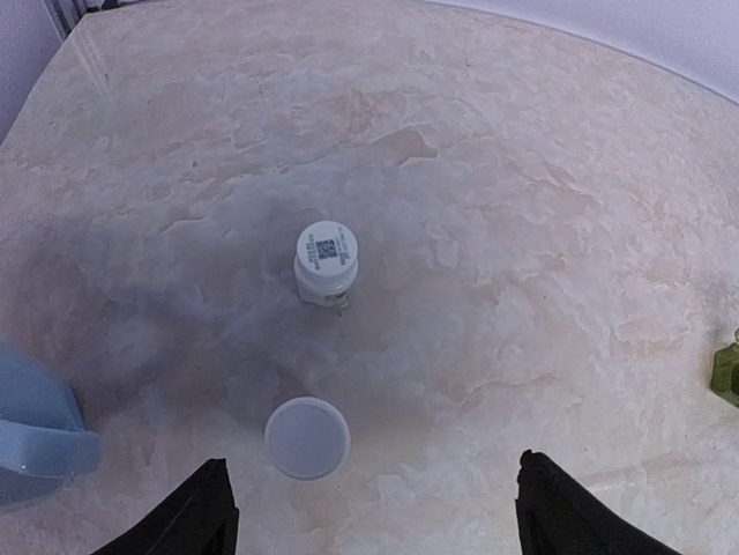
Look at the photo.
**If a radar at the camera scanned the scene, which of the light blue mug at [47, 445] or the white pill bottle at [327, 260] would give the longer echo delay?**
the white pill bottle

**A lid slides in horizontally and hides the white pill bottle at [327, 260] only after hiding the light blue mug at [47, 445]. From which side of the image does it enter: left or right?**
left

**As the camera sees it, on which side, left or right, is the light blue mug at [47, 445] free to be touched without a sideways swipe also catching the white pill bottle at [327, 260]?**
left

